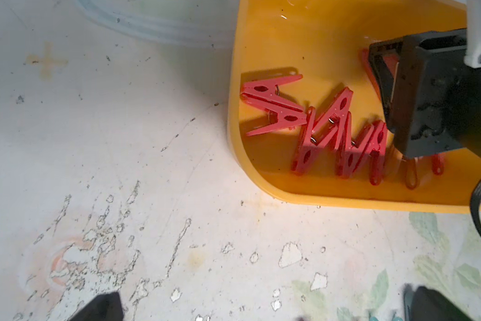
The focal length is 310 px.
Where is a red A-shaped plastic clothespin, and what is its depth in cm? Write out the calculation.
Location: (258, 92)
Endpoints: (270, 78), (277, 129)
Apparent span = √((277 − 270)² + (129 − 78)²) = 51 px
Physical span ≈ 4.0 cm
Distance from the camera = focal length × physical span ÷ apparent span = 310 × 4.0 ÷ 51 = 24.3 cm
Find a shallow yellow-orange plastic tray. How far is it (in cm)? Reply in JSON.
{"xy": [317, 7], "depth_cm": 27.2}
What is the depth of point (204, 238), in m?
0.240
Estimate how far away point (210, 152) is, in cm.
24.9
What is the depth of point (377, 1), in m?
0.265
